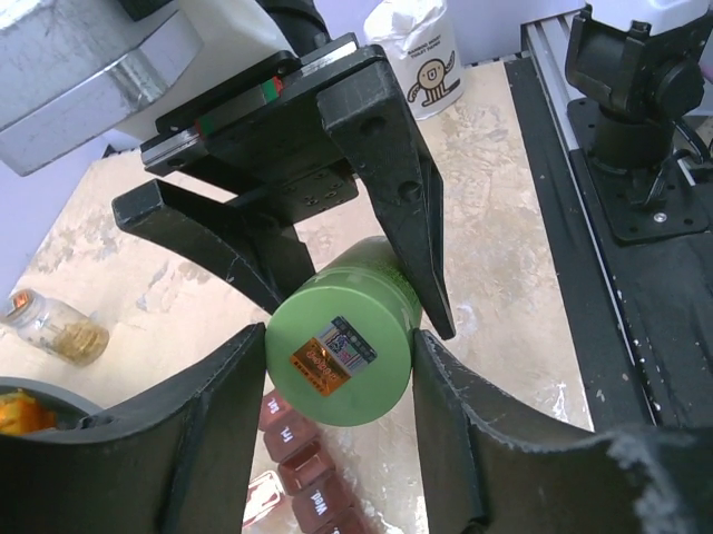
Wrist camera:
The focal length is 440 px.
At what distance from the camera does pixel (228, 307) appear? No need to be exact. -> The z-distance from the camera to pixel (228, 307) is 46 centimeters.
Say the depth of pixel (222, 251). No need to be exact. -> Pixel (222, 251) is at a depth of 16 centimeters.
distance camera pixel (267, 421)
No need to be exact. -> Pixel (267, 421) appears at a camera distance of 35 centimeters.
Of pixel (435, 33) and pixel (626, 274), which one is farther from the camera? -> Of the pair pixel (626, 274) and pixel (435, 33), the one farther out is pixel (435, 33).
